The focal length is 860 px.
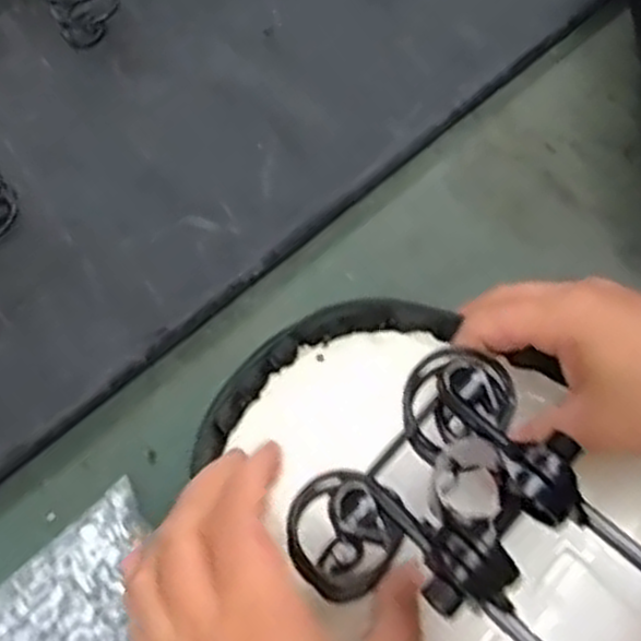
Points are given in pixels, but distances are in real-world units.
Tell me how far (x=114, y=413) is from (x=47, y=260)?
0.097 m

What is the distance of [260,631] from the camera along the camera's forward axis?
0.972ft

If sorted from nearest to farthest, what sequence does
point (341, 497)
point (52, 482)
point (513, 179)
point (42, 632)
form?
1. point (341, 497)
2. point (42, 632)
3. point (52, 482)
4. point (513, 179)

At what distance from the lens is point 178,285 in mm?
482

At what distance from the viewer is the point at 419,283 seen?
491 millimetres

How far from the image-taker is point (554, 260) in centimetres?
49.4

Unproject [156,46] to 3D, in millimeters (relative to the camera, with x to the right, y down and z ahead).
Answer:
(-108, -182, 558)

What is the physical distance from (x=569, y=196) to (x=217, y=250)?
21.0cm

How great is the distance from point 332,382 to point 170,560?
0.122 m

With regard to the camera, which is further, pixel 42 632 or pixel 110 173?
pixel 110 173

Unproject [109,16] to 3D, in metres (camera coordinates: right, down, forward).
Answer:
(-0.142, -0.205, 0.569)

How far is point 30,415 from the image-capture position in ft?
1.505

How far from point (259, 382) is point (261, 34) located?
0.858ft

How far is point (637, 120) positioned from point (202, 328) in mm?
295

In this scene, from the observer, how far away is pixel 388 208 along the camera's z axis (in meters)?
0.508

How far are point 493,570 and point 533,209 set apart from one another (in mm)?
271

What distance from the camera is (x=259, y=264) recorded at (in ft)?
1.600

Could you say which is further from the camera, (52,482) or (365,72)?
(365,72)

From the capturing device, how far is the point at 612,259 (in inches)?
19.29

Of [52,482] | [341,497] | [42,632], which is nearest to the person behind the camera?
[341,497]

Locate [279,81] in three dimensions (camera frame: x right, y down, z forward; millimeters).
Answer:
(-27, -154, 540)

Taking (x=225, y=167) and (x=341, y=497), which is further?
(x=225, y=167)

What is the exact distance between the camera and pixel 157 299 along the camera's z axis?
1.575ft
